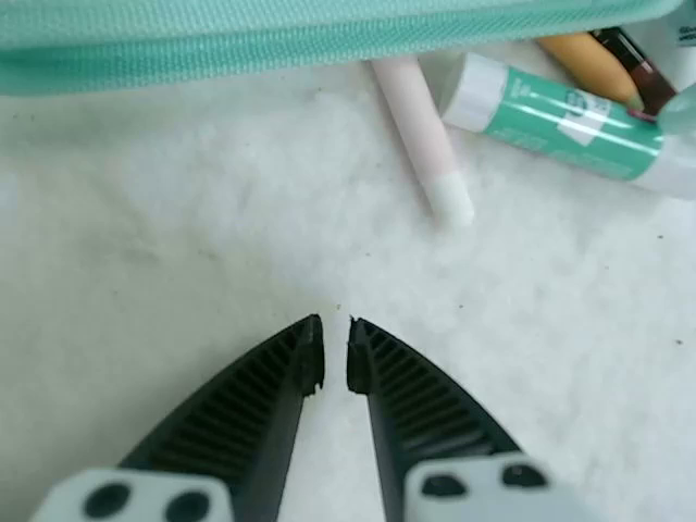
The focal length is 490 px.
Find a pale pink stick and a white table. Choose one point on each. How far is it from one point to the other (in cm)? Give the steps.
Pale pink stick: at (419, 141), depth: about 16.0 cm
White table: at (141, 250), depth: about 15.0 cm
Difference across the image: about 9.3 cm
Depth difference = 16.0 - 15.0 = 1.0 cm
Distance = sqrt(difference across the image^2 + depth difference^2) = sqrt(9.3^2 + 1.0^2) = 9.4 cm
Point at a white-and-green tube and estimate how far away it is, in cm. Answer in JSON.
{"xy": [556, 119], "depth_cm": 16.1}
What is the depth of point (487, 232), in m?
0.174
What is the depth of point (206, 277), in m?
0.153
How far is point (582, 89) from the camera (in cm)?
18.2
